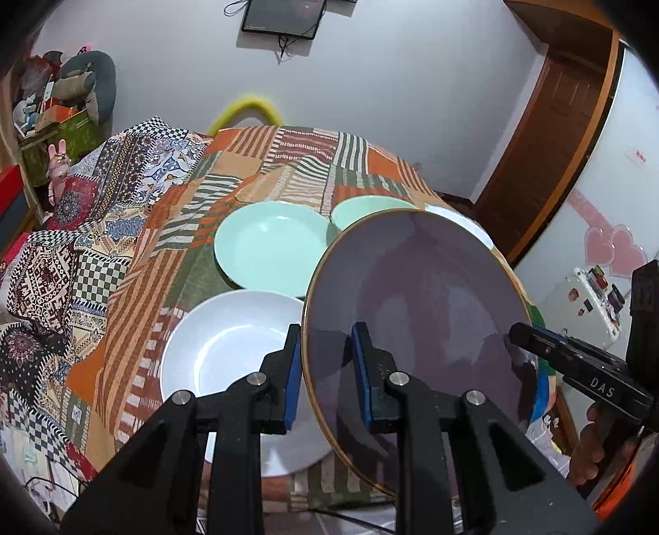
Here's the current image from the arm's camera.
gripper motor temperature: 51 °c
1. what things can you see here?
plates, patchwork bedding, a black gripper, a hand, a brown door, a pink toy and heart decorations
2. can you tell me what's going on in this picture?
a black gripper is reaching over a patchwork-covered bed with several plates on it, and a hand is holding another black device on the right.
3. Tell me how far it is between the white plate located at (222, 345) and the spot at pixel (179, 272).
13.4 cm
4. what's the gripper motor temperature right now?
51 °c
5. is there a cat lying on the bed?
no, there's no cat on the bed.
